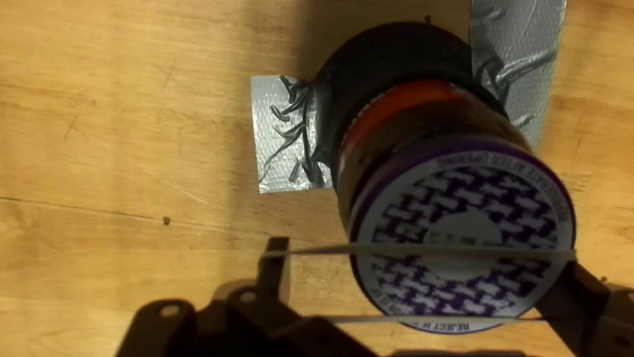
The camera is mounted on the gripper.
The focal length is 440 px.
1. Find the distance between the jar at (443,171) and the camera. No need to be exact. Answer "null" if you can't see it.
13 cm
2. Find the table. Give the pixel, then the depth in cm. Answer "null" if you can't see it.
(118,123), 26 cm
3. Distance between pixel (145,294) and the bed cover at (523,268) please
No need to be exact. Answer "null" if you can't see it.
null
